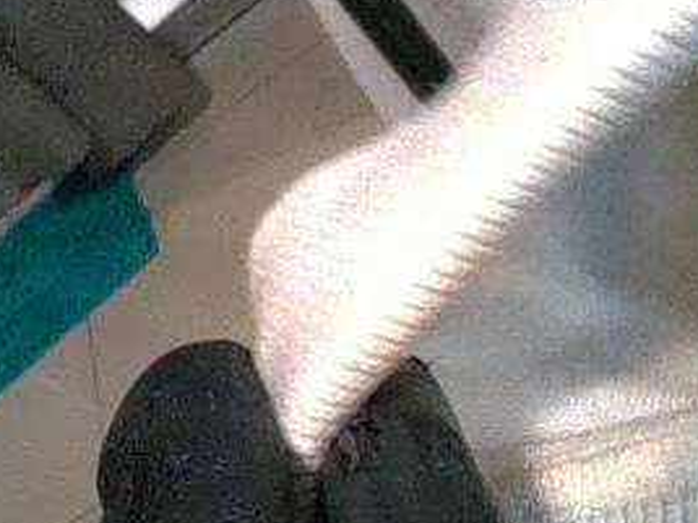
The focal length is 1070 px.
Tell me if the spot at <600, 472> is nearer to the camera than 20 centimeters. yes
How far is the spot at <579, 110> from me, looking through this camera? 6.7 centimeters
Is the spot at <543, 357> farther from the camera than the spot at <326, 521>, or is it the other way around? the spot at <543, 357>
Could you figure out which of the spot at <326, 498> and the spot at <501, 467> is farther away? the spot at <501, 467>
